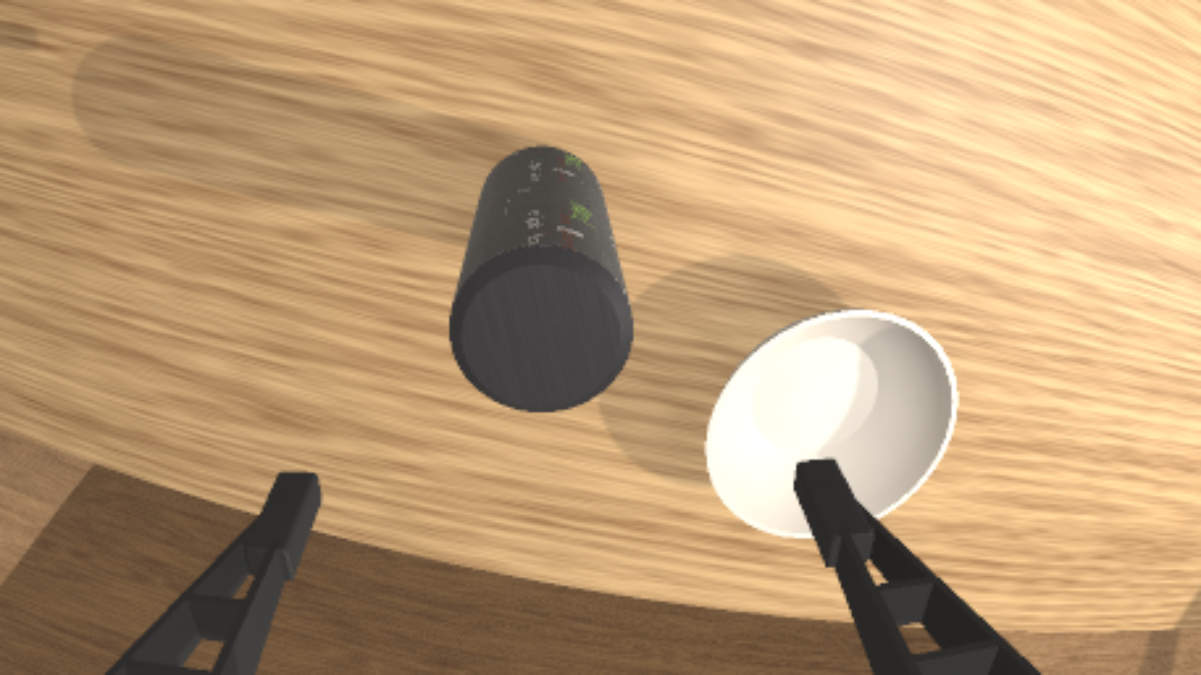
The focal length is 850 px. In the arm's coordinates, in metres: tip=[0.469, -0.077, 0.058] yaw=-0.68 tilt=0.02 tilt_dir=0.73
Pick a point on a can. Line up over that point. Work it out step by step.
Can: pixel (542, 287)
Going straight down, the gripper lands at: (553, 348)
Gap right in the image ≈ -0.002 m
Gap up in the image ≈ 0.019 m
Image right, in the arm's axes = (cos(yaw), sin(yaw)) = (cos(-0.68), sin(-0.68)) = (0.778, -0.629)
Image up, in the arm's axes = (-sin(yaw), cos(yaw)) = (0.629, 0.778)
Move = gap right · image right + gap up · image up = -0.002 · (0.778, -0.629) + 0.019 · (0.629, 0.778) = (0.010, 0.016) m
Goal = tip + move = (0.469, -0.077) + (0.010, 0.016) = (0.479, -0.061) m
Length of the move = √(0.010² + 0.016²) = 0.019 m
Already lined up (within 0.02 m)? 0.019 < 0.02, so yes
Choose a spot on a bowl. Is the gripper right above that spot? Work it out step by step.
Bowl: pixel (837, 411)
Going straight down, the gripper lands at: (553, 348)
Gap right in the image ≈ 0.138 m
Gap up in the image ≈ -0.106 m
Image right, in the arm's axes = (cos(yaw), sin(yaw)) = (cos(-0.68), sin(-0.68)) = (0.778, -0.629)
Image up, in the arm's axes = (-sin(yaw), cos(yaw)) = (0.629, 0.778)
Move = gap right · image right + gap up · image up = 0.138 · (0.778, -0.629) + (-0.106) · (0.629, 0.778) = (0.041, -0.169) m
Goal = tip + move = (0.469, -0.077) + (0.041, -0.169) = (0.510, -0.246) m
Length of the move = √(0.041² + (-0.169)²) = 0.174 m
Lined up (within 0.02 m)? 0.174 ≥ 0.02, so no
